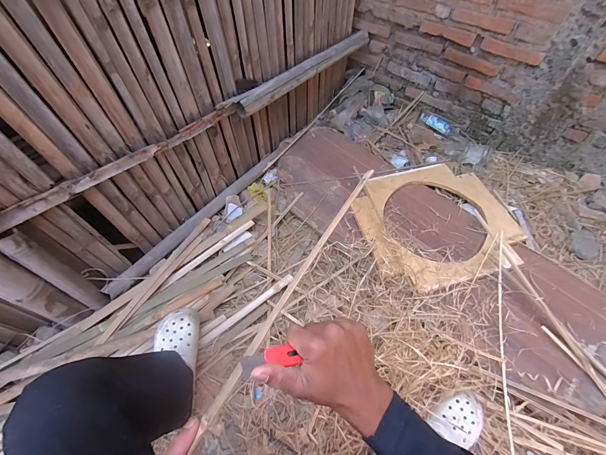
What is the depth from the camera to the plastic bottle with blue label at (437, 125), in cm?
129.4
